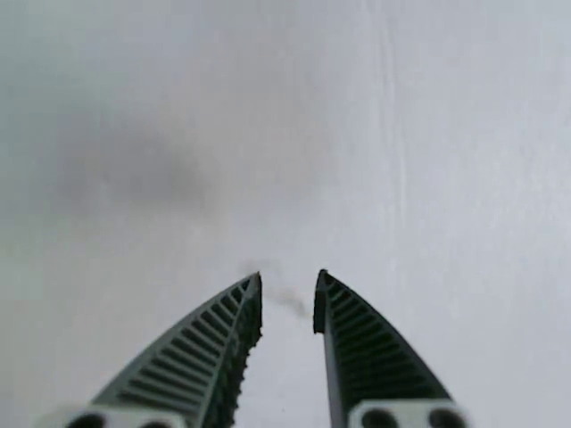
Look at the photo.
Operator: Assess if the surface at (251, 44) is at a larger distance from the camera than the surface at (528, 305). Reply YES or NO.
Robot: NO.
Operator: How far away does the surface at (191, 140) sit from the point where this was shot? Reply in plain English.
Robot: Judging by eye, the surface at (191, 140) is 16.0 cm from the camera.
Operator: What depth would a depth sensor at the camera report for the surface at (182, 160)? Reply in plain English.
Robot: Seen from the camera, the surface at (182, 160) lies at a depth of 16.1 cm.
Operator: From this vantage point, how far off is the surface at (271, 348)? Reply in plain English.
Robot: The surface at (271, 348) appears at a camera distance of 16.0 cm.
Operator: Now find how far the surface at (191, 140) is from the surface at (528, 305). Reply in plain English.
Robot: Straight-line distance, the surface at (528, 305) to the surface at (191, 140): 17.2 cm.
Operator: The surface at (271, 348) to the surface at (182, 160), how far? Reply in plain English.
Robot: The actual distance between the surface at (271, 348) and the surface at (182, 160) is close to 8.2 cm.
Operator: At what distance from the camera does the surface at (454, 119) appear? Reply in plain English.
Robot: The camera sees the surface at (454, 119) at a depth of 17.6 cm.
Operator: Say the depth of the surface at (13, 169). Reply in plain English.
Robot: In camera coordinates, the surface at (13, 169) has a depth of 15.8 cm.
